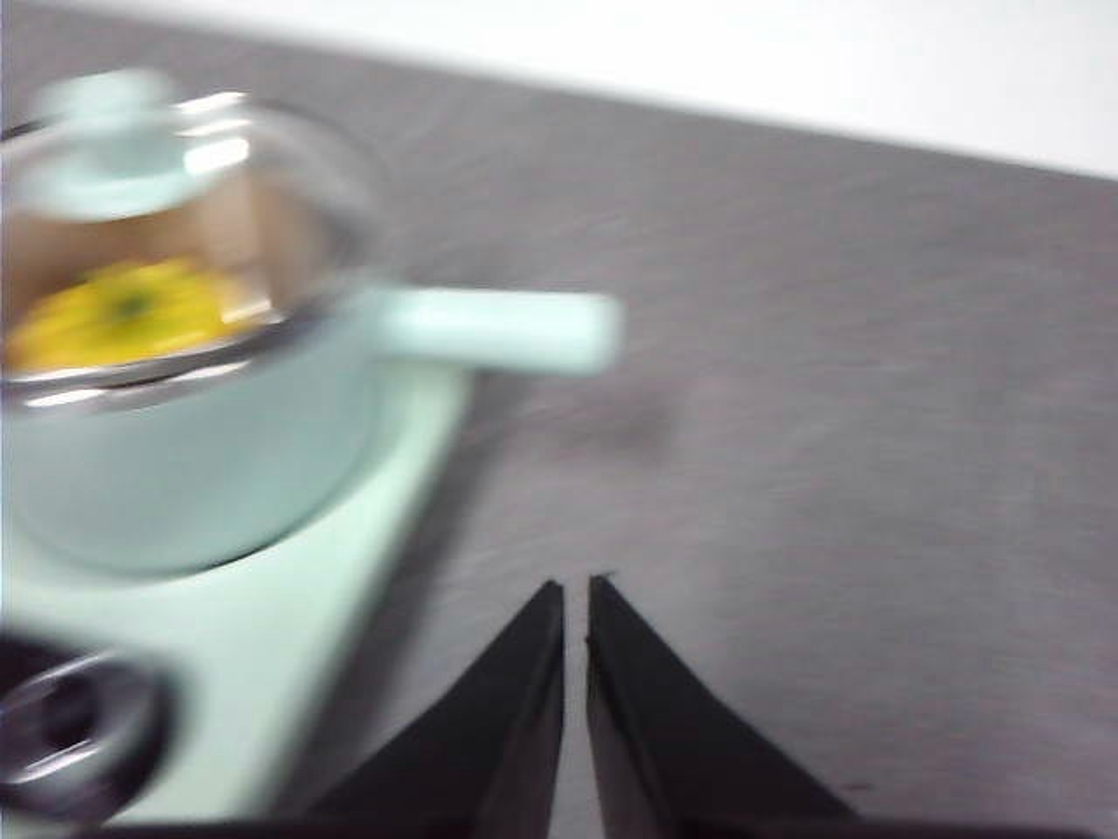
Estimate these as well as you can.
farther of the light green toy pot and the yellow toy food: the yellow toy food
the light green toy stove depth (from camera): 10.0 inches
